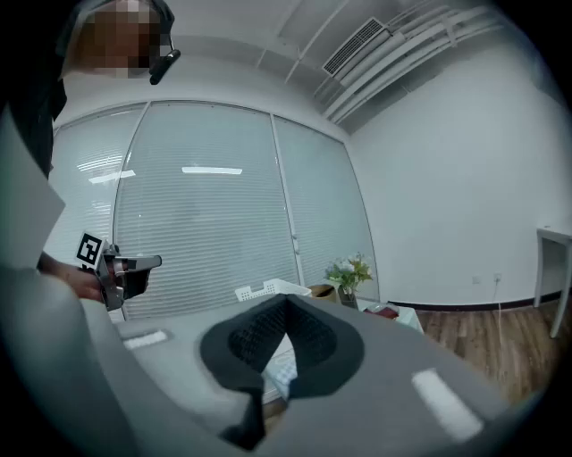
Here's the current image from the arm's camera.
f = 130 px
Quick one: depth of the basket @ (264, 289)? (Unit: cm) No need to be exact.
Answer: Its depth is about 75 centimeters.
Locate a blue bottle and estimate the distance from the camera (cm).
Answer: I don't see a blue bottle.
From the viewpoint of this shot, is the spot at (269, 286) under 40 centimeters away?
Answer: no
